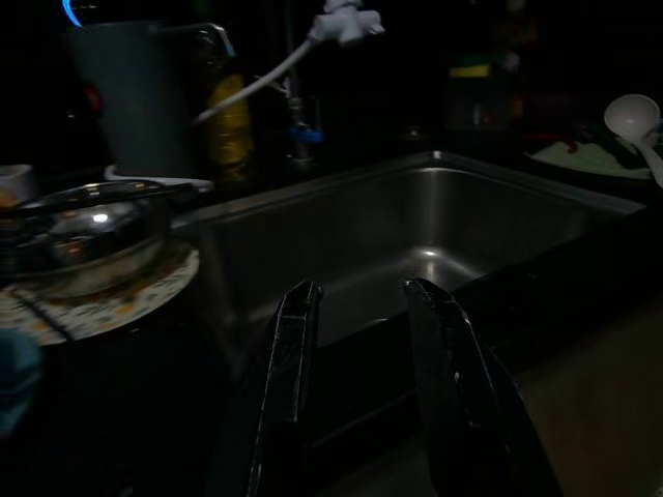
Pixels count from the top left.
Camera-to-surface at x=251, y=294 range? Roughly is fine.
672mm

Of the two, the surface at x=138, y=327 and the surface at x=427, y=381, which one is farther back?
the surface at x=138, y=327

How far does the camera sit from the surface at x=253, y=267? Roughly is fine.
663mm

